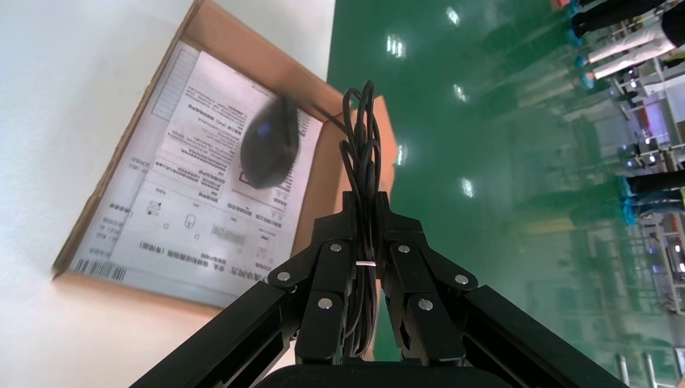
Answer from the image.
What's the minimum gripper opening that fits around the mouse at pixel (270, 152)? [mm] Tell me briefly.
The real width of the mouse at pixel (270, 152) is roughly 53 mm.

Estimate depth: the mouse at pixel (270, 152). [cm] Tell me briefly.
The estimated depth of the mouse at pixel (270, 152) from the camera is 31.9 cm.

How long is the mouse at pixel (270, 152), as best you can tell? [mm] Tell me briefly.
The estimated length of the mouse at pixel (270, 152) is 84 mm.

